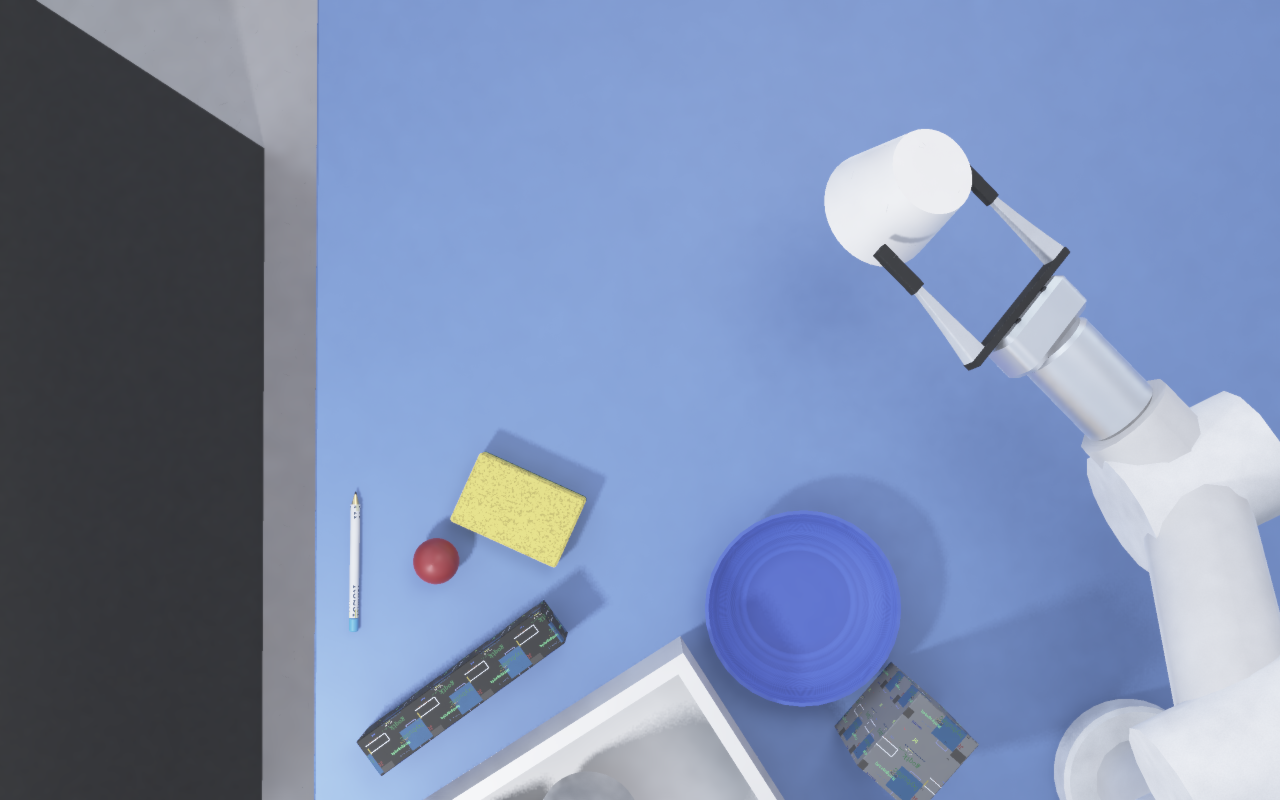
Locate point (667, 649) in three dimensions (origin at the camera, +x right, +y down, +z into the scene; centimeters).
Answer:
(2.4, 21.6, 113.1)

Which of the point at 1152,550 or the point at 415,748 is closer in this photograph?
the point at 1152,550

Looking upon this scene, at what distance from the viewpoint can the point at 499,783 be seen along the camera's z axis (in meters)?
1.079

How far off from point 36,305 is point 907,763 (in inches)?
36.46

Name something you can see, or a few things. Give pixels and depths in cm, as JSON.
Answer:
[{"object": "bowl", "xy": [803, 608], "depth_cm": 114.9}, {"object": "cup", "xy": [897, 194], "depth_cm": 88.2}]

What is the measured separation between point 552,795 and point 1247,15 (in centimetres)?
89.9

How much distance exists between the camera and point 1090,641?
1.153 m

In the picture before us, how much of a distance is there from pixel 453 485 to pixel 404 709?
0.640 ft

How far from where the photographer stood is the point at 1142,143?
1.151 metres

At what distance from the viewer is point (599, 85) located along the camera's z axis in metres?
1.150

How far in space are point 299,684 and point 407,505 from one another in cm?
104.0

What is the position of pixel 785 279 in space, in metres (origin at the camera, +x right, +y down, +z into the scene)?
(0.128, -0.106, 1.151)

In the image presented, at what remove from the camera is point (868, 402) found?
1.152 metres

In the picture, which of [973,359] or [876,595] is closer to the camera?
[973,359]

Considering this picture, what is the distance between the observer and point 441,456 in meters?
1.152

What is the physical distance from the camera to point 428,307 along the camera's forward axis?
3.778 feet

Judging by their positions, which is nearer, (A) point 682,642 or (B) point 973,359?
(B) point 973,359

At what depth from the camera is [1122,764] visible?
1.084m
